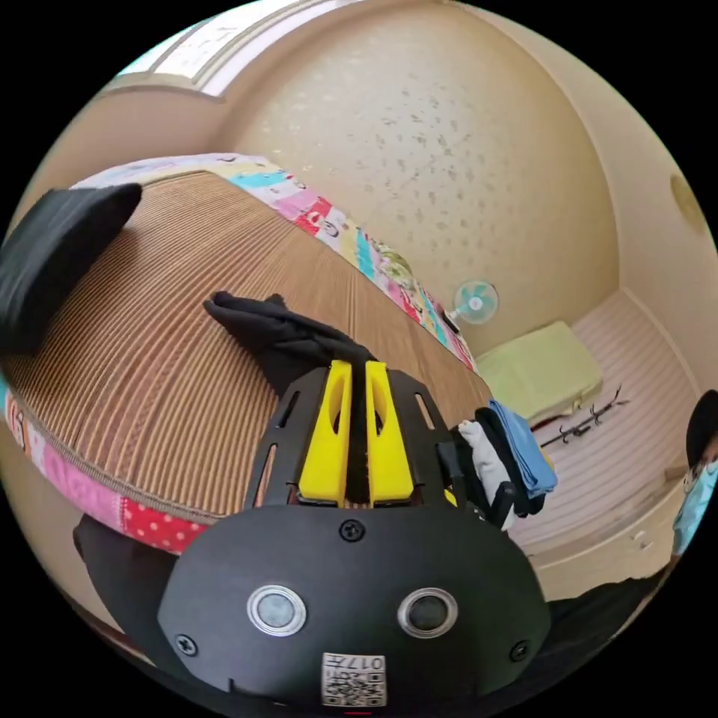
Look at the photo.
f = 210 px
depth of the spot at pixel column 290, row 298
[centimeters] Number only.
40.8

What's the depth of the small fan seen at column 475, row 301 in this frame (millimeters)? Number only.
1408

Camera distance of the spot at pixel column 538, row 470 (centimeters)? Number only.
38.7

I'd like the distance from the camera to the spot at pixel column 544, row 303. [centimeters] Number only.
165.7

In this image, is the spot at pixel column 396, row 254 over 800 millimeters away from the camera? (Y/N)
Y.

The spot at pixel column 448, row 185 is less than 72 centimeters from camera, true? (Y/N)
N.

